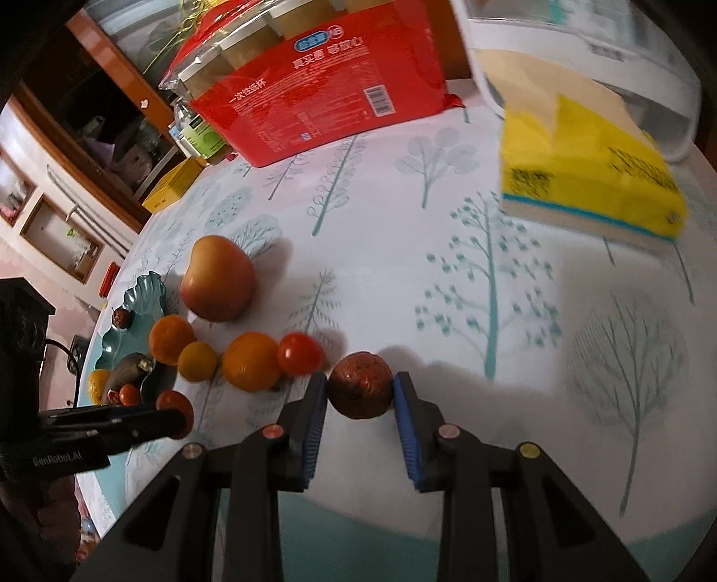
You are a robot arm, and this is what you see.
1. Please estimate how far the spot at pixel (365, 503) lies from the wrinkled brown-red fruit near (360, 391). Answer in inches.
2.6 in
2. The wrinkled brown-red fruit near (360, 391) is how far from the camera (inches)?
4.5 in
3. Depth estimate for the spot at pixel (365, 503), please. Answer in inches.
4.6 in
4. Which lies at a shorter distance from the camera: the spot at pixel (272, 335) or the spot at pixel (501, 413)?
the spot at pixel (501, 413)
5. How far apart, point to point, are the spot at pixel (353, 118) and the spot at pixel (388, 347) (inches)?
10.2 in
6. Work out how far the spot at pixel (337, 87) is from the spot at pixel (501, 413). Answer in inches.
12.2 in
7. Identify the one closer to the camera: the spot at pixel (337, 87) or the spot at pixel (388, 347).
the spot at pixel (388, 347)
